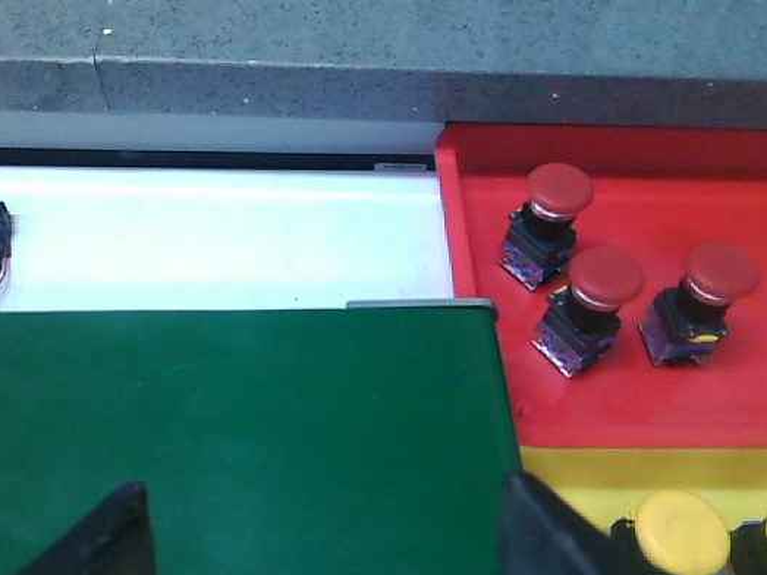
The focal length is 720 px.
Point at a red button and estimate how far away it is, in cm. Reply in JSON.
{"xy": [722, 270], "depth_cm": 37.6}
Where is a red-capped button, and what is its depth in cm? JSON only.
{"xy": [558, 187], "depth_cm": 40.9}
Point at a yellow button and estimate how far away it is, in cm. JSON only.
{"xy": [682, 534], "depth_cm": 30.0}
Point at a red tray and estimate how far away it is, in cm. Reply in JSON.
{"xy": [675, 189], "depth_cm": 51.5}
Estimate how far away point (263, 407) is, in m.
0.340
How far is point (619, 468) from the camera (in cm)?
38.0
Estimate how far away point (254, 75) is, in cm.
44.6
